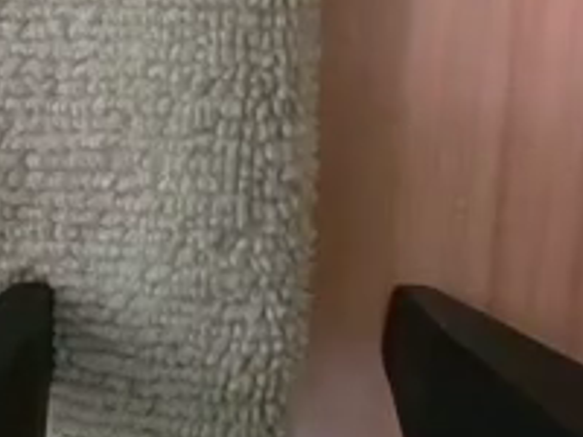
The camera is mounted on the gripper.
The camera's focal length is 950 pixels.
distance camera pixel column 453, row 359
0.093 m
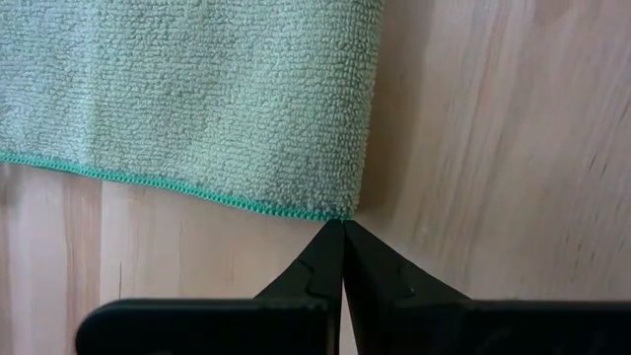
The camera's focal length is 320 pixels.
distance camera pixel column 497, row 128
0.099 m
